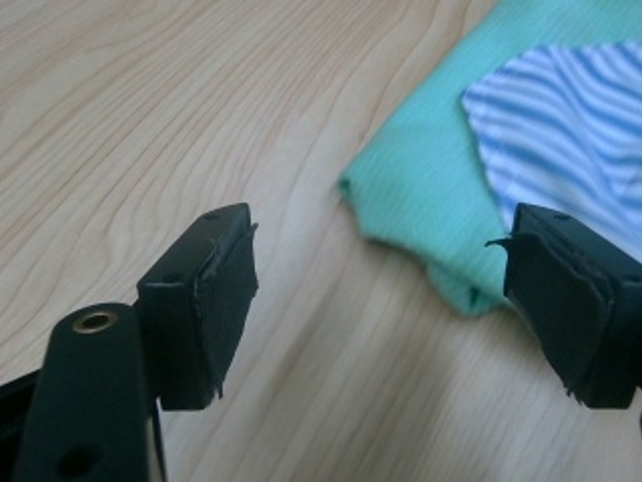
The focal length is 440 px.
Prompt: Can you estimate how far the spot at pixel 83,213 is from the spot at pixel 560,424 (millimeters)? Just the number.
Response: 160

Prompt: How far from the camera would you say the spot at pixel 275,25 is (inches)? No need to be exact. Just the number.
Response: 8

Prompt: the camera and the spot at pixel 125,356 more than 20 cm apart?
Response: No

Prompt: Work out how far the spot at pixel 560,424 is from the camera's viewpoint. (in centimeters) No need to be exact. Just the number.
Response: 11

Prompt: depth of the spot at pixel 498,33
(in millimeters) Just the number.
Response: 161

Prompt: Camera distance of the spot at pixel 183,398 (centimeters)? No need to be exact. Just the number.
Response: 8

